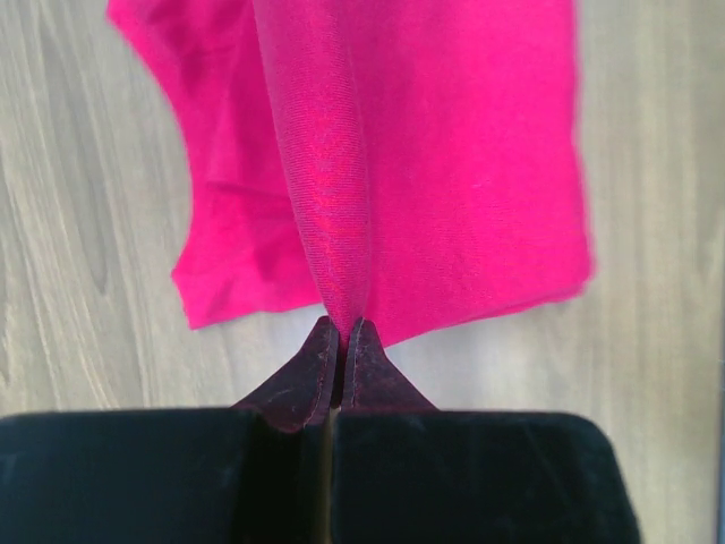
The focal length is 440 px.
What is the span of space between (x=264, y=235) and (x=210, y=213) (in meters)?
0.035

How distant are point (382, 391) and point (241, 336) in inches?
8.29

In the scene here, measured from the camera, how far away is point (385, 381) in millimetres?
90

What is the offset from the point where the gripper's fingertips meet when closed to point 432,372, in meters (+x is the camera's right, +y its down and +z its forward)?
(0.049, 0.044, 0.137)

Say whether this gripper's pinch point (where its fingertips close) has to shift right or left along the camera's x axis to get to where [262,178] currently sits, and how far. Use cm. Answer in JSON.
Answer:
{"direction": "left", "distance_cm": 5.2}

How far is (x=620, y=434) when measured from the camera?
300 millimetres

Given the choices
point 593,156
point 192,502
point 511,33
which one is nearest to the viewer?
point 192,502

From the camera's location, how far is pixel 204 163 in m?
0.254

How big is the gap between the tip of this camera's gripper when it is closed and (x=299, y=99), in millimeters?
87

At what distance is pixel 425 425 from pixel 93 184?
287 mm

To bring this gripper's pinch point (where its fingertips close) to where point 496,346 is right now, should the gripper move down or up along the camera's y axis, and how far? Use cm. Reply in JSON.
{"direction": "down", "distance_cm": 2.7}

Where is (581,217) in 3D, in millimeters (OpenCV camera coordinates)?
(131, -37, 267)

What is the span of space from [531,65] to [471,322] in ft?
0.498

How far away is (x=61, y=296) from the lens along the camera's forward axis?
27.0cm

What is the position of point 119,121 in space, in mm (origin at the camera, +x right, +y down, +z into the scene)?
(-142, -90, 253)

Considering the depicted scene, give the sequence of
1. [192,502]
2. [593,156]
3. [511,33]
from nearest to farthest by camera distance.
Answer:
1. [192,502]
2. [511,33]
3. [593,156]

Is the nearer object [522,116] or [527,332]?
[522,116]

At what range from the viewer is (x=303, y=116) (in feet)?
0.546

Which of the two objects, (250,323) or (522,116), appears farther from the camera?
(250,323)

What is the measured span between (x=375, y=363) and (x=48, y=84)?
0.876 feet

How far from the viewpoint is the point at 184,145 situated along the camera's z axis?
0.839 feet

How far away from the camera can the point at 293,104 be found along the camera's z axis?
167mm

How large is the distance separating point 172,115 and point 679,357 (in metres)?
0.352

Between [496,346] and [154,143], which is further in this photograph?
[496,346]

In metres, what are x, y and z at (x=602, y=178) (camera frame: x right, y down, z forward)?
(0.143, -0.061, 0.267)

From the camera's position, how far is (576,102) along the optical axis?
0.835 feet

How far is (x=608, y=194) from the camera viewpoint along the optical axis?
269 mm
